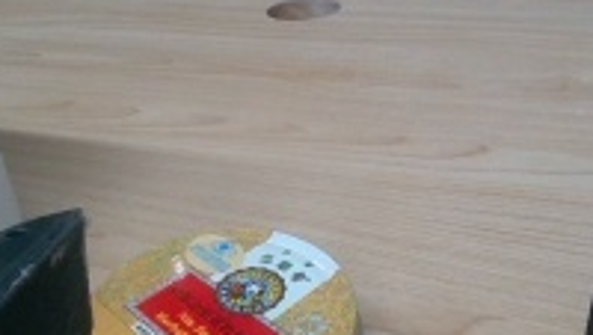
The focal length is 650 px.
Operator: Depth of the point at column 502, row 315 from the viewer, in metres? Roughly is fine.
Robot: About 0.18 m.
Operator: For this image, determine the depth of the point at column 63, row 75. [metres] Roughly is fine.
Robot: About 0.38 m.
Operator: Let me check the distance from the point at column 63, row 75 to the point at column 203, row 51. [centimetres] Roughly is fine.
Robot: About 8 cm.
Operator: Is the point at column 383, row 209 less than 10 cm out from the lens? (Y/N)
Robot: N.
